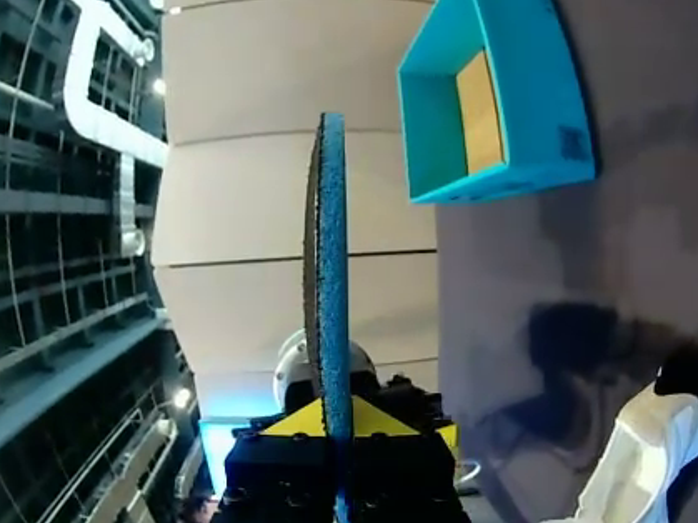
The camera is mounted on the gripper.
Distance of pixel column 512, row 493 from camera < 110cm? Yes
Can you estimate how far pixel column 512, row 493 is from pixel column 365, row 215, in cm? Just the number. 140.2
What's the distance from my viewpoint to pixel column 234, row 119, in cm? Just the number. 173.3
